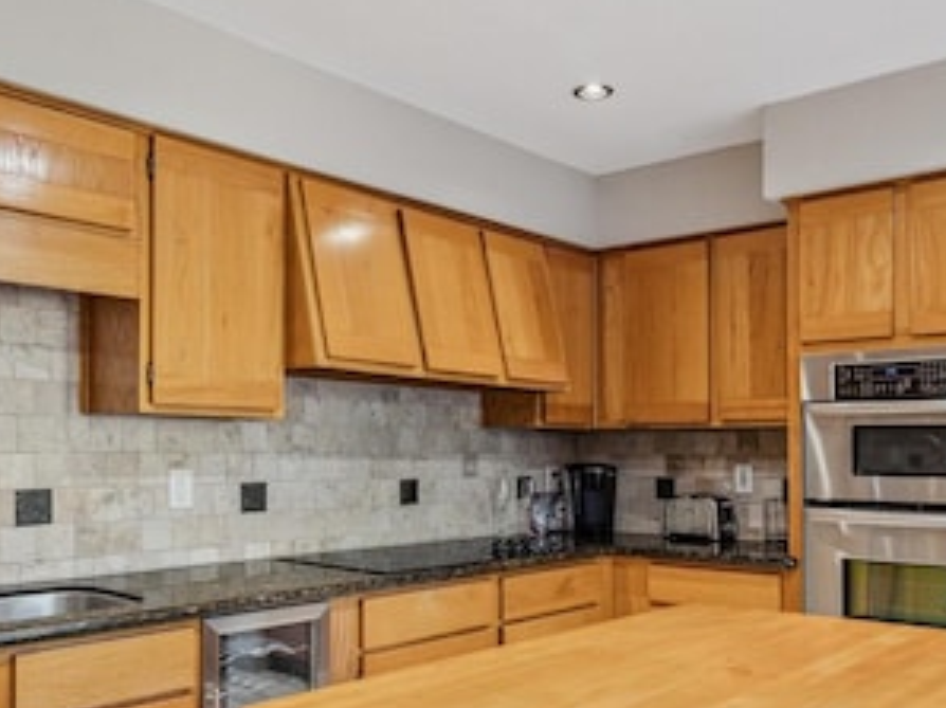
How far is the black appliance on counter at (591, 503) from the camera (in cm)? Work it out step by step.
Opposite edges: (590, 461), (590, 543)
Real span ~ 39.2 cm
Span in the image = 543 - 461 = 82 px
Focal length ~ 960 px
Depth = focal length * real span / span in the image = 960 * 39.2 / 82 = 458.9 cm
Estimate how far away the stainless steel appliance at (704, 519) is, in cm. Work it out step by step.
Opposite edges: (661, 520), (737, 520)
Real span ~ 35.3 cm
Span in the image = 737 - 661 = 76 px
Depth = focal length * real span / span in the image = 960 * 35.3 / 76 = 445.9 cm
